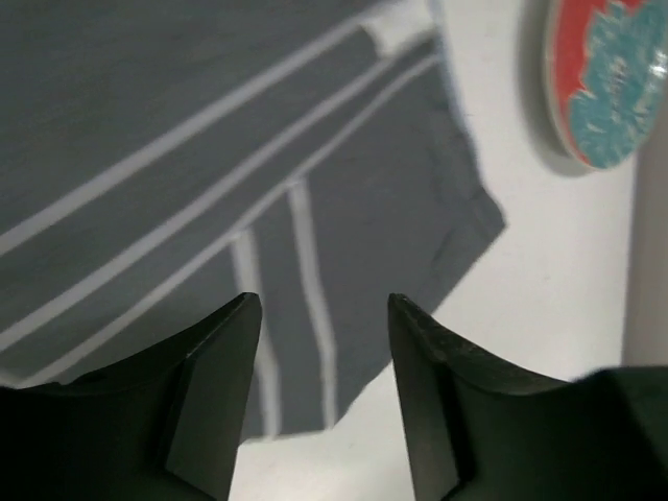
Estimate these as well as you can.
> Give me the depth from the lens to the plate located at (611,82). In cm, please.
Roughly 40.5 cm.
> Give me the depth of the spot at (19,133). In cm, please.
Roughly 17.8 cm.
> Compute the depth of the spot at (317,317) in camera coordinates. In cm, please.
Roughly 27.9 cm.
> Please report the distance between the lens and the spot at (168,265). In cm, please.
Roughly 22.1 cm.
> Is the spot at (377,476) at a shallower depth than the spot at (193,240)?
Nope.
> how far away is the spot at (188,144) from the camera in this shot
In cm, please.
Roughly 21.5 cm.
